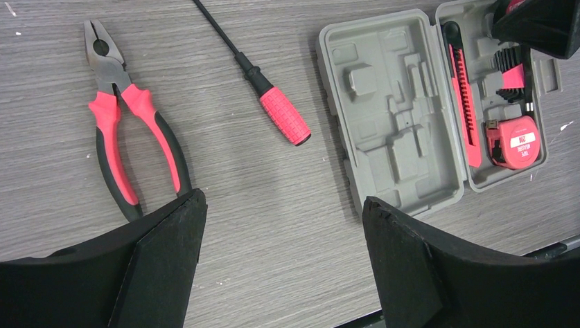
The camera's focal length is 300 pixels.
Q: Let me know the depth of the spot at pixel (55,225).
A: Its depth is about 0.236 meters.
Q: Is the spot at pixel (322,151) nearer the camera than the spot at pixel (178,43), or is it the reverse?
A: That's the spot at pixel (178,43).
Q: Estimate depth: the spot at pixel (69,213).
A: Estimated at 0.238 meters.
